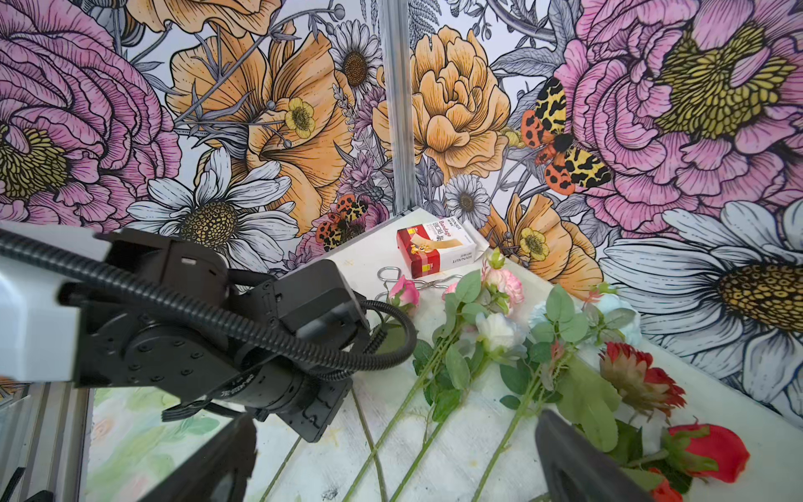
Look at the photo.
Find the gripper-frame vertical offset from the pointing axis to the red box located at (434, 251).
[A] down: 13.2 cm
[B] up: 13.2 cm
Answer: A
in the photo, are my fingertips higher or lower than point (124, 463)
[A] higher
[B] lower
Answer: A
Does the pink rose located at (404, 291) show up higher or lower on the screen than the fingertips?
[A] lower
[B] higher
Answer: B
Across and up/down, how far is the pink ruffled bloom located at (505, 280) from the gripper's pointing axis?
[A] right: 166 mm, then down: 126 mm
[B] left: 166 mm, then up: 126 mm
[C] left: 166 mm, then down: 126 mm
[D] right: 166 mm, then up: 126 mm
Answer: A
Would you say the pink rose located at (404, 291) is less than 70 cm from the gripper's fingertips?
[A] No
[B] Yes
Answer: B
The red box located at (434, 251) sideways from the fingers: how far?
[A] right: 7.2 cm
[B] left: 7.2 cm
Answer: A
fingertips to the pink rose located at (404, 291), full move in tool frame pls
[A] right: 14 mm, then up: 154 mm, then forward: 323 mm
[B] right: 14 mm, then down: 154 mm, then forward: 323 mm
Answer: B
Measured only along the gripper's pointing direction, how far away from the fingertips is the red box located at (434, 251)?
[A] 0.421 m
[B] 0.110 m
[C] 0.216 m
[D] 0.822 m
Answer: A
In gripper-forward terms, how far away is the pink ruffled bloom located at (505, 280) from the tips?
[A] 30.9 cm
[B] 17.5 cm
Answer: A
